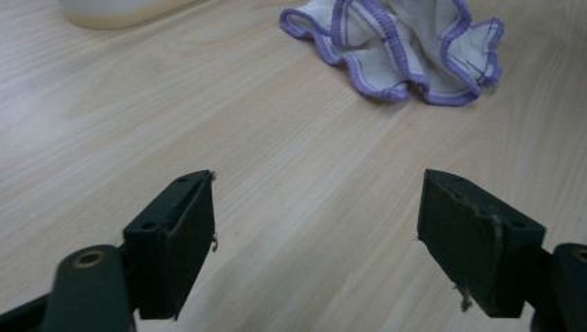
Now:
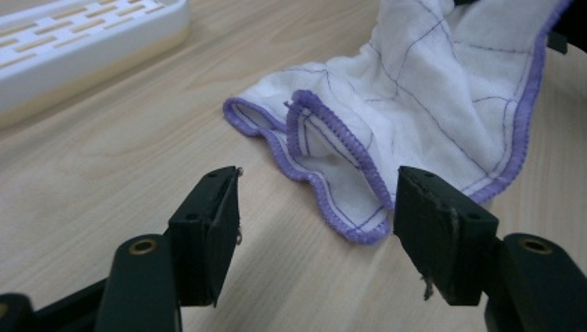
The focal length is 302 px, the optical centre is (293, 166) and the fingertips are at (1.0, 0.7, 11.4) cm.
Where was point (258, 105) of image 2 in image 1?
[307, 14]
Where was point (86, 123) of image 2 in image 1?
[181, 26]
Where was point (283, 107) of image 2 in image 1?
[326, 16]
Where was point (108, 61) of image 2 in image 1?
out of view
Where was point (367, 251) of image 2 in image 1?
[390, 109]
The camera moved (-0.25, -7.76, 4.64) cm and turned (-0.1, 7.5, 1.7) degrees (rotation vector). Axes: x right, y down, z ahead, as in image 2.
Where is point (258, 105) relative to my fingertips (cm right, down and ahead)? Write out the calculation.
Same point in image 1: (307, 14)
Lens distortion: small
Corrected for the turn = (307, 14) rotated by (0.1, -7.5, -1.7) degrees = (263, 13)
Parallax in y = 13 - 105 = -92 px
Pixels from centre = 13 - 166 = -153 px
Depth = (focal length * move down - pixels from centre * move ahead) / parallax = (302 * (-7.76) - (-153) * 4.64) / (-92) = (-2343.52 - (-709.92)) / (-92) = -1633.6 / (-92) = 17.8 cm
Right of the camera = (x - centre x) * depth / focal length = (258 - 293) * 17.8 / 302 = -2.1 cm
Down from the camera = (y - centre y) * depth / focal length = (105 - 166) * 17.8 / 302 = -3.6 cm
From the fingertips = (right, down, depth) - fingertips = (-2.1, -3.6, 17.8) - (1.0, 0.7, 11.4) = (-3.1, -4.3, 6.4) cm
Between the fingers? no
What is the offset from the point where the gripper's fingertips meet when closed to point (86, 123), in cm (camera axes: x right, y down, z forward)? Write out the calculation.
Same point in image 1: (181, 26)
Lens distortion: small
Corrected for the turn = (181, 26) rotated by (0.1, -7.5, -1.7) degrees = (129, 21)
Parallax in y = 21 - 123 = -102 px
Pixels from centre = 21 - 166 = -145 px
Depth = (focal length * move down - pixels from centre * move ahead) / parallax = (302 * (-7.76) - (-145) * 4.64) / (-102) = (-2343.52 - (-672.8)) / (-102) = -1670.72 / (-102) = 16.4 cm
Right of the camera ~ -11.4 cm
Down from the camera ~ -2.3 cm
From the fingertips = (right, down, depth) - fingertips = (-11.4, -2.3, 16.4) - (1.0, 0.7, 11.4) = (-12.4, -3.0, 5.0) cm
Between the fingers? no
